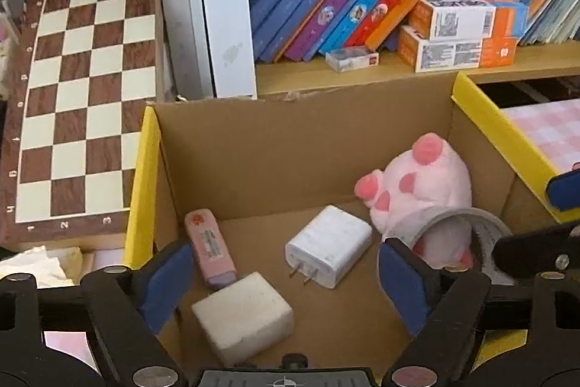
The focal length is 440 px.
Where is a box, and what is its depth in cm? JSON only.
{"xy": [490, 51], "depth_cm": 49.2}
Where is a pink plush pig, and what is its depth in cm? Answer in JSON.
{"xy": [425, 177], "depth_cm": 29.1}
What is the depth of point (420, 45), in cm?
47.1
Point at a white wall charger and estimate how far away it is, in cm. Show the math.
Pixel: (326, 249)
Edges: (303, 274), (352, 215)
Size in the image = √((352 - 303)² + (274 - 215)²) = 77 px
Actual size ≈ 5.6 cm
Distance = focal length · actual size / size in the image = 440 · 5.6 / 77 = 32.0 cm
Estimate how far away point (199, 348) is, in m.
0.26
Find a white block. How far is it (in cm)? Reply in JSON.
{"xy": [244, 319], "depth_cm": 25.3}
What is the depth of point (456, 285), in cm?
9.1
